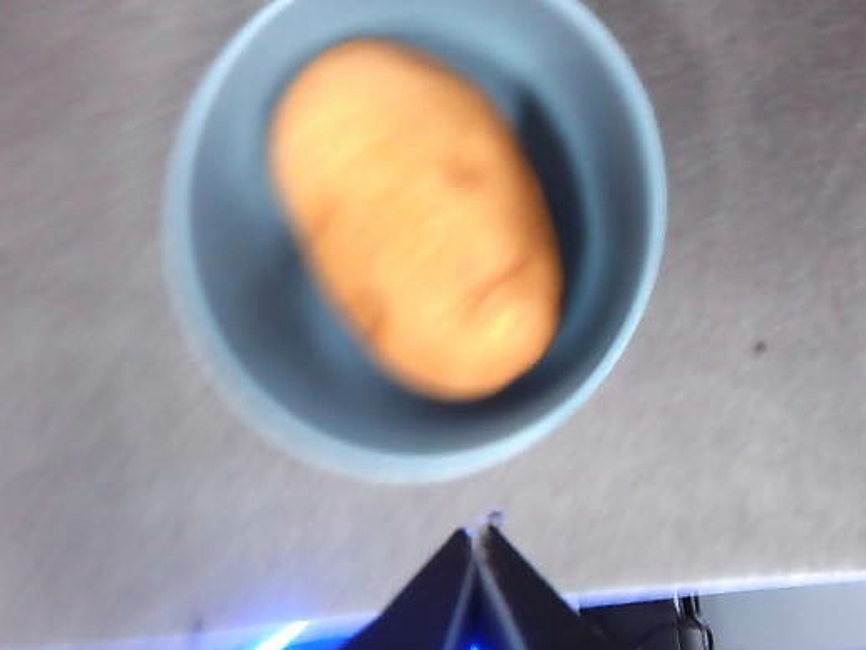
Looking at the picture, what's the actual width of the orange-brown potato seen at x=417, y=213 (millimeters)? 61 mm
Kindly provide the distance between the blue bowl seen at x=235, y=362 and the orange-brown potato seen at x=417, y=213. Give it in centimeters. 6.2 cm
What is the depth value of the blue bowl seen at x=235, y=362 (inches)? 7.6 in
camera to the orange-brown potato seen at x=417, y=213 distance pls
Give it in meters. 0.173 m
